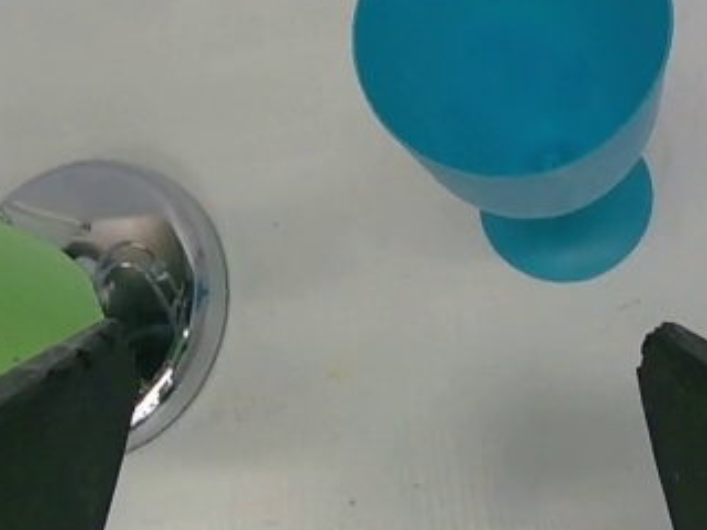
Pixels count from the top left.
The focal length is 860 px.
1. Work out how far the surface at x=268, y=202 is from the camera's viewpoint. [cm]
41.5 cm
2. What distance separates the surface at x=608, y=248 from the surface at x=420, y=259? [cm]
8.2 cm
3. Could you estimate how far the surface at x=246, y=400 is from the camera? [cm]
39.6 cm
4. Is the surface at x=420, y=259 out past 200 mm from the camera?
yes
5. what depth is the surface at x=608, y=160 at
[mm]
221 mm
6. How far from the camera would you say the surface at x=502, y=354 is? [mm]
364 mm
